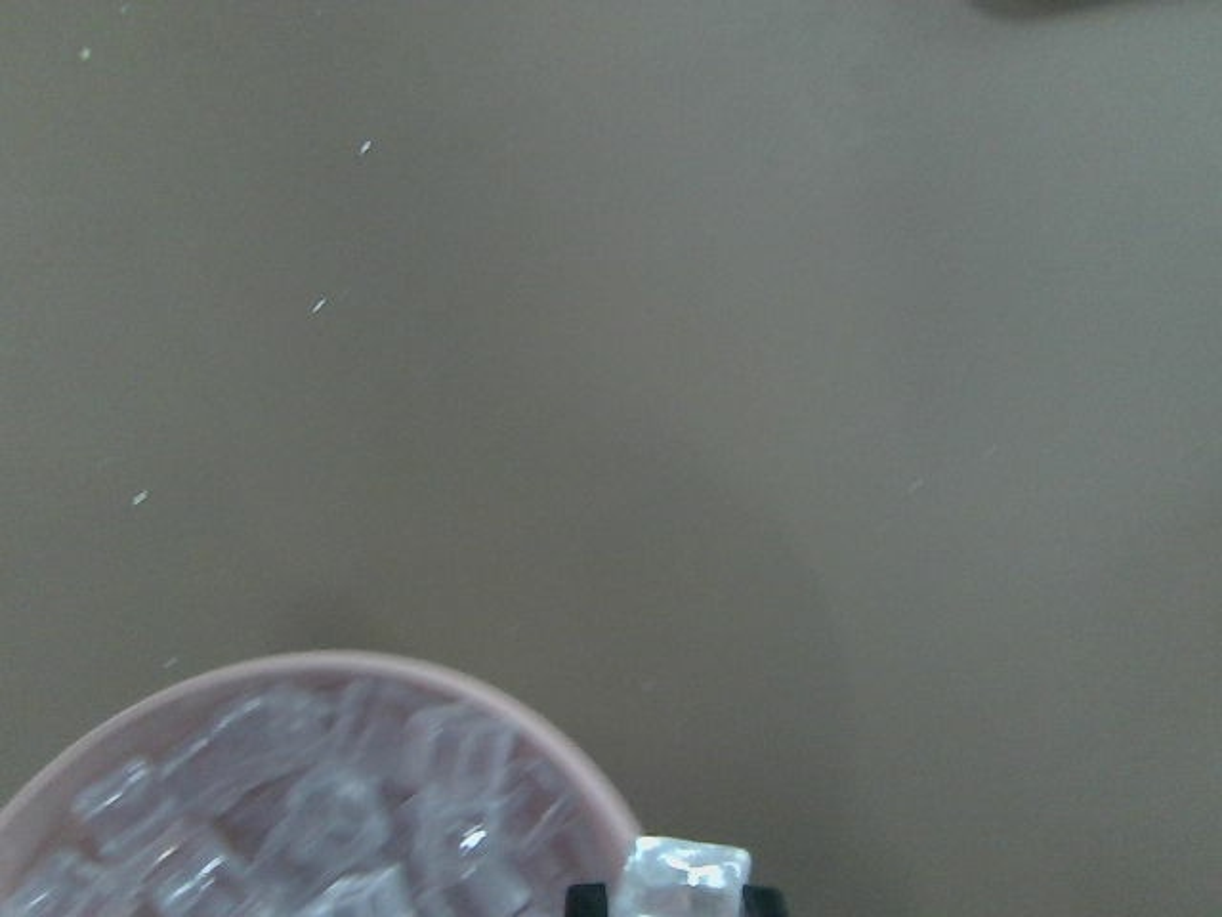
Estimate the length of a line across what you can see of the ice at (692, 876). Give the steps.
Physical size ≈ 2.2 cm
Edges: (623, 876), (747, 876)
Size in pixels = 747 − 623 = 124 px
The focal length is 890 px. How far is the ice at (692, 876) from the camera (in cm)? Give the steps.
Depth = focal length × physical size / size in pixels = 890 × 2.2 / 124 = 15.8 cm
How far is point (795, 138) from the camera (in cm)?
36.0
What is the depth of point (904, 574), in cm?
33.7
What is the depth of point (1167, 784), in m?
0.33
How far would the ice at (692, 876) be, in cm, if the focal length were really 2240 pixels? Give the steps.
Depth = focal length × physical size / size in pixels = 2240 × 2.2 / 124 = 39.7 cm
